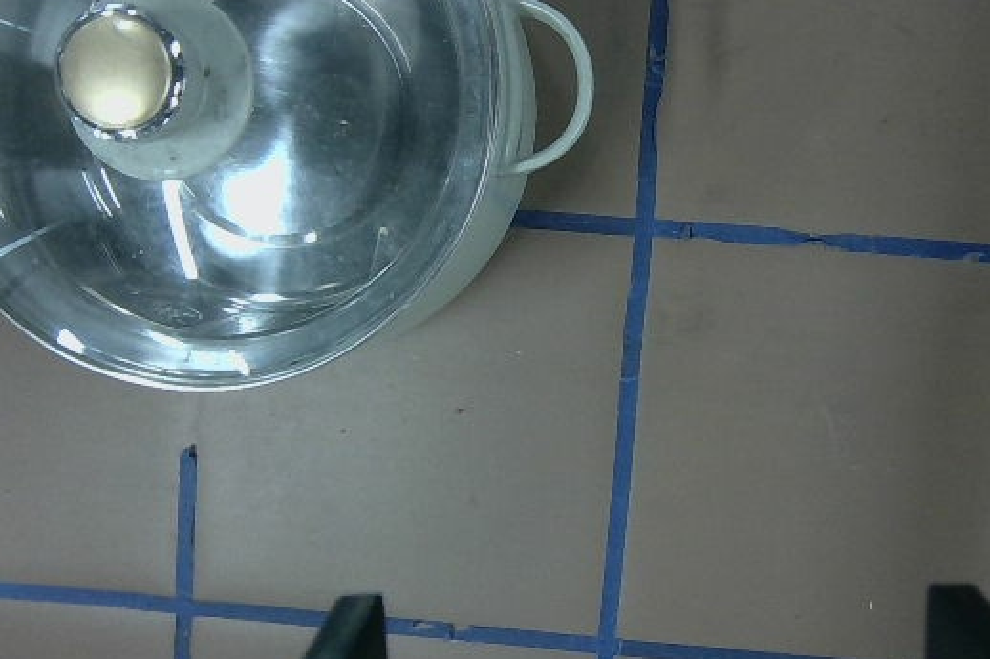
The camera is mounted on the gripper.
Operator: To grasp the beige knob, what opening width is needed? (Unit: cm) No need to be exact.
Robot: 4 cm
Operator: How far is the beige knob near (115,63) located from the lid near (234,96)? (Unit: cm) No need to be exact.
Robot: 4 cm
Operator: How far away does the lid near (234,96) sit from the point where this was shot? (Unit: cm) No need to be exact.
Robot: 31 cm
Operator: I'd like the distance from the camera to the beige knob. (Unit: cm) No need to be exact.
Robot: 29 cm
